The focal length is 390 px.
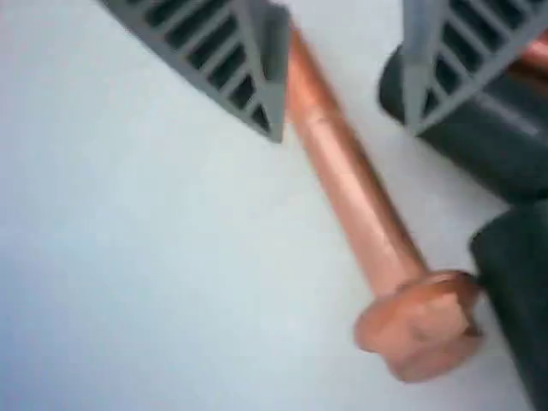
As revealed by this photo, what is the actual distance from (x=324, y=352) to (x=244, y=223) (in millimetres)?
75

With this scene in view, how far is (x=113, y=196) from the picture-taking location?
0.149 m

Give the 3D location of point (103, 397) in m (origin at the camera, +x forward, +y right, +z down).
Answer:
(0.177, -0.073, 0.089)

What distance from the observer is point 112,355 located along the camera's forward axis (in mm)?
170

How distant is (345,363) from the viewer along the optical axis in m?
0.183

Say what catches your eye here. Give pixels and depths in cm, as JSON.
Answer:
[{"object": "white sheet", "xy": [129, 258], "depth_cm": 15.5}]

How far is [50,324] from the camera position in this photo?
6.40 inches

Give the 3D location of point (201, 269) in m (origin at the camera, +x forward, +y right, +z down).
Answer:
(0.158, -0.026, 0.028)

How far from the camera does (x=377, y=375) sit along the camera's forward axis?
0.188 meters

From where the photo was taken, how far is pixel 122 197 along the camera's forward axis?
14.9cm

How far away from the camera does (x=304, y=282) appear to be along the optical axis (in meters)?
0.166

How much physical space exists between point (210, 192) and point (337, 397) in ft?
0.398

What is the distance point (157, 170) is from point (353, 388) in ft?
0.452

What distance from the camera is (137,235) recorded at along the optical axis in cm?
15.2

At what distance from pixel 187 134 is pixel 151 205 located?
3.1cm
